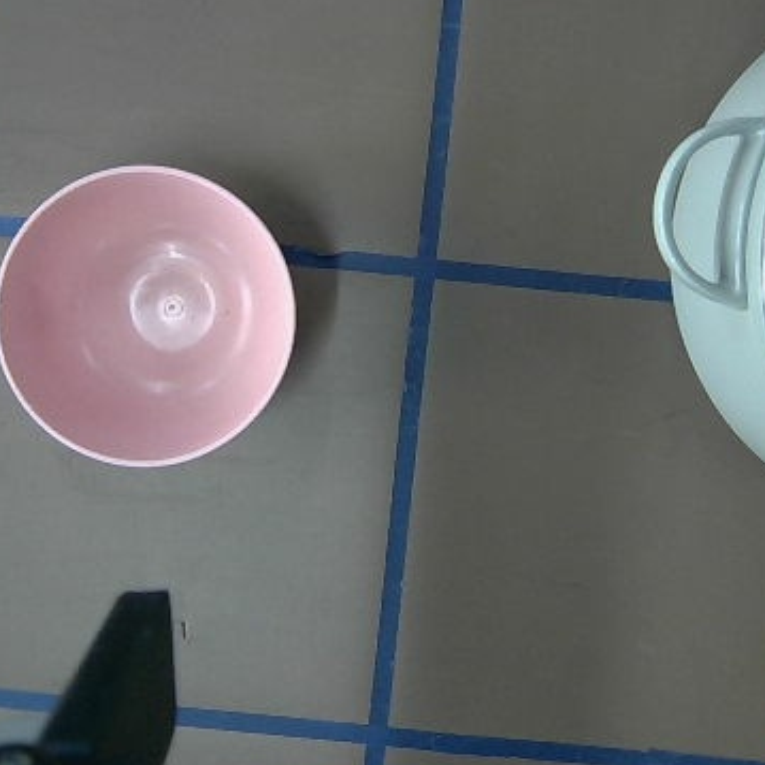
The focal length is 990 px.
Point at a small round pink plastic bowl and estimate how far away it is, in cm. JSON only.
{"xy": [141, 299], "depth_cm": 48.9}
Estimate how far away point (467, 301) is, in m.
0.49
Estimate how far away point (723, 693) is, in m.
0.50
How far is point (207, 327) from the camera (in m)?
0.49
